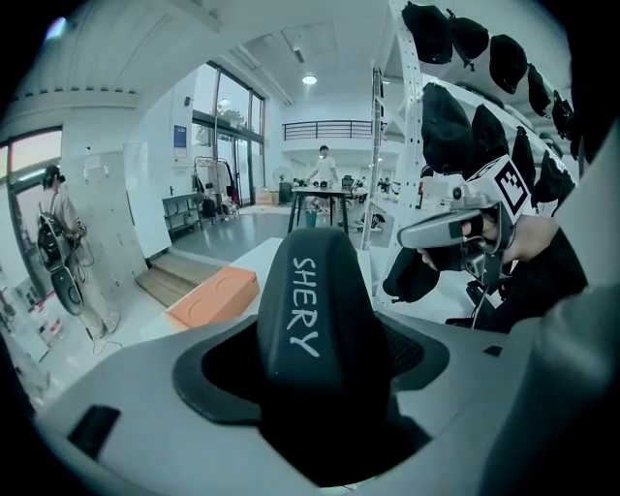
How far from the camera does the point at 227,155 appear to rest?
11.824 feet

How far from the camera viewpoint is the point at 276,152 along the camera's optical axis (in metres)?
5.181

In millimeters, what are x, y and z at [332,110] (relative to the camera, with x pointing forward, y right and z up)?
(4374, 766, 5171)

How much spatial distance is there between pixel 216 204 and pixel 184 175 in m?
1.063

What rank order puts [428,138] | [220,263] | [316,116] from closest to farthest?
1. [428,138]
2. [220,263]
3. [316,116]

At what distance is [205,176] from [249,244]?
2.385m

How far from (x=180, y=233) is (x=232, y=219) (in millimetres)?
1264

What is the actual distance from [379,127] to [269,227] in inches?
98.89

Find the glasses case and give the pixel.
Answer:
(215, 296)

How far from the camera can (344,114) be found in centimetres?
435.7

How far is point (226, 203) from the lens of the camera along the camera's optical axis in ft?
11.190

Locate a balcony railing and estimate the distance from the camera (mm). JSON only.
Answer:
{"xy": [326, 129], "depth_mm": 4743}

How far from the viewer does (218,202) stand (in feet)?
10.419

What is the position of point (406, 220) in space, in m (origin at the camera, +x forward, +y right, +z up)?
(0.385, 0.276, 0.076)

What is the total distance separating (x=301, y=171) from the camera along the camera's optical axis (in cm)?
545.4

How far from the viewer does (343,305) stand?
0.093 meters

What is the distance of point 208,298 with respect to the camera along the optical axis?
12.89 inches

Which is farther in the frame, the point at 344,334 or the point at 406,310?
the point at 406,310

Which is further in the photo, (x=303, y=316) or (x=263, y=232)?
(x=263, y=232)
